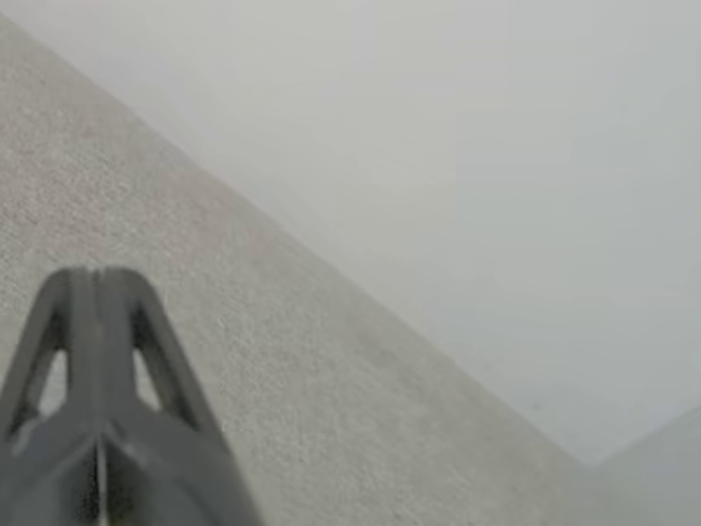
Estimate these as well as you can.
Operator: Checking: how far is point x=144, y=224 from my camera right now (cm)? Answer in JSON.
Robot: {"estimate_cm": 38.1}
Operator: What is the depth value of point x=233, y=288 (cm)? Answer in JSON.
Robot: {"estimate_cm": 40.3}
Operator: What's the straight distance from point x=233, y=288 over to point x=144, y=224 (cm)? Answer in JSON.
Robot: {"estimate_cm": 5.0}
